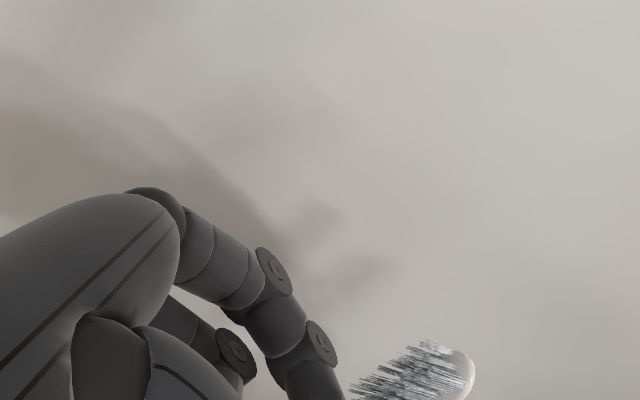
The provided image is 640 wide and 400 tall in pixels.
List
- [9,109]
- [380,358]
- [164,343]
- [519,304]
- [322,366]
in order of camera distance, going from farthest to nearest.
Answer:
[380,358]
[519,304]
[9,109]
[322,366]
[164,343]

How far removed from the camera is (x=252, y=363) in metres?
0.171

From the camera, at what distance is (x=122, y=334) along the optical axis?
0.086 metres

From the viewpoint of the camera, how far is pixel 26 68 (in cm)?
21.7

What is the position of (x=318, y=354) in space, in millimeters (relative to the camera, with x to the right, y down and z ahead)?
(0, 44, 164)

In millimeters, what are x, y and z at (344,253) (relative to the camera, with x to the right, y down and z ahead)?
(11, 23, 249)

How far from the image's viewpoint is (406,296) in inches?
10.18

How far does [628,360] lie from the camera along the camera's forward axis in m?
0.266

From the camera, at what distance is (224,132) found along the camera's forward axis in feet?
0.731

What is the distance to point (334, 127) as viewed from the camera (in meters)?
0.217

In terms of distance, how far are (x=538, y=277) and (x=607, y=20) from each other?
0.108 metres

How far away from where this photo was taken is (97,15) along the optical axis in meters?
0.203

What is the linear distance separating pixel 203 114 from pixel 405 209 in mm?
88

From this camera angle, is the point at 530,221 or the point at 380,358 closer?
the point at 530,221

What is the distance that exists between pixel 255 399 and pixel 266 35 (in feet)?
0.647

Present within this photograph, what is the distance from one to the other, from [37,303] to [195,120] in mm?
151

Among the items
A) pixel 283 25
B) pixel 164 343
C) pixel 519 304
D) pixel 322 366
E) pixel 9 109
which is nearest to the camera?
pixel 164 343

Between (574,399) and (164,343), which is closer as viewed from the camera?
(164,343)

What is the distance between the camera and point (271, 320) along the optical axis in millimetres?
165

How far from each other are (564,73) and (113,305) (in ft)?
0.549

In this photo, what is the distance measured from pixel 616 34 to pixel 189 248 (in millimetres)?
152

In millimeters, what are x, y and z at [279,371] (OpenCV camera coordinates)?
(-12, 49, 166)

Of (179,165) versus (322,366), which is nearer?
(322,366)
